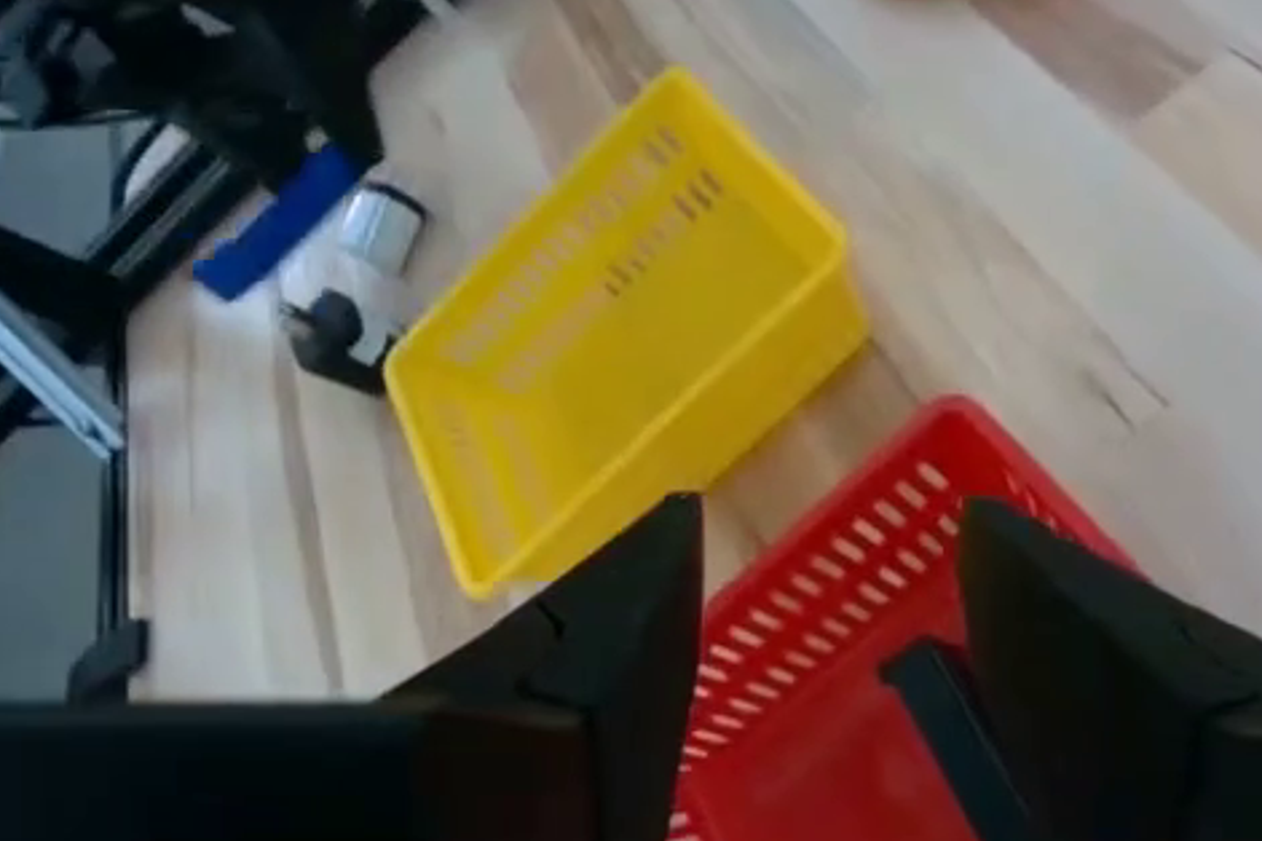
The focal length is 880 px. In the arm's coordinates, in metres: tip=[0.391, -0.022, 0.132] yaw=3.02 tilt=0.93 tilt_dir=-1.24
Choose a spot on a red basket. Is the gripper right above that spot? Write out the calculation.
Red basket: pixel (813, 780)
Going straight down, the gripper lands at: (1077, 671)
Gap right in the image: about -0.075 m
Gap up in the image: about -0.024 m
Image right, in the arm's axes = (cos(yaw), sin(yaw)) = (cos(3.02), sin(3.02)) = (-0.993, 0.121)
Image up, in the arm's axes = (-sin(yaw), cos(yaw)) = (-0.121, -0.993)
Move = gap right * image right + gap up * image up = -0.075 * (-0.993, 0.121) + (-0.024) * (-0.121, -0.993) = (0.077, 0.015) m
Goal = tip + move = (0.391, -0.022) + (0.077, 0.015) = (0.468, -0.007) m
Length of the move = sqrt(0.077^2 + 0.015^2) = 0.078 m
Lined up (within 0.02 m)? 0.078 >= 0.02, so no
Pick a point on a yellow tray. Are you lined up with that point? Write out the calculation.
Yellow tray: pixel (652, 320)
Going straight down, the gripper lands at: (1077, 671)
Gap right in the image: about -0.135 m
Gap up in the image: about 0.138 m
Image right, in the arm's axes = (cos(yaw), sin(yaw)) = (cos(3.02), sin(3.02)) = (-0.993, 0.121)
Image up, in the arm's axes = (-sin(yaw), cos(yaw)) = (-0.121, -0.993)
Move = gap right * image right + gap up * image up = -0.135 * (-0.993, 0.121) + 0.138 * (-0.121, -0.993) = (0.117, -0.153) m
Goal = tip + move = (0.391, -0.022) + (0.117, -0.153) = (0.508, -0.175) m
Length of the move = sqrt(0.117^2 + (-0.153)^2) = 0.193 m
Lined up (within 0.02 m)? 0.193 >= 0.02, so no
